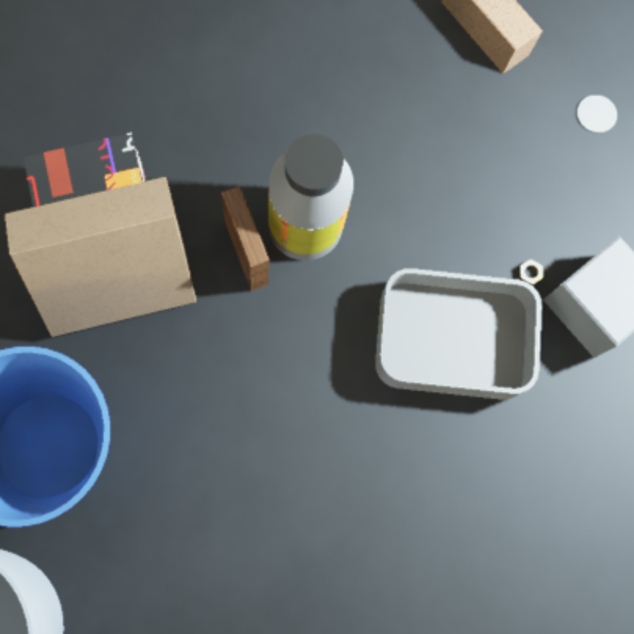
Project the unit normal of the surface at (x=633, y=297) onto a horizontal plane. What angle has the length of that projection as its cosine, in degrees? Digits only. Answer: 90
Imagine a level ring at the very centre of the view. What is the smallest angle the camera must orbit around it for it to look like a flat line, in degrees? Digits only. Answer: 79
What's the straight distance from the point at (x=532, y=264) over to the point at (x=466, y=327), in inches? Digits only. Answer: 2
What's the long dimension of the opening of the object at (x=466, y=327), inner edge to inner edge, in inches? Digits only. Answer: 3
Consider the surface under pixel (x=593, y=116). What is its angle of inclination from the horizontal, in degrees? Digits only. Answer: 0
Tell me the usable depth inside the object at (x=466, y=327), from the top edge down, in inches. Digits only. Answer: 1
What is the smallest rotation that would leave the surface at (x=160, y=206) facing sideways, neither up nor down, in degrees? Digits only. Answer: 71
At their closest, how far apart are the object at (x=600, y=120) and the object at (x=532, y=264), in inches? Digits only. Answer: 4
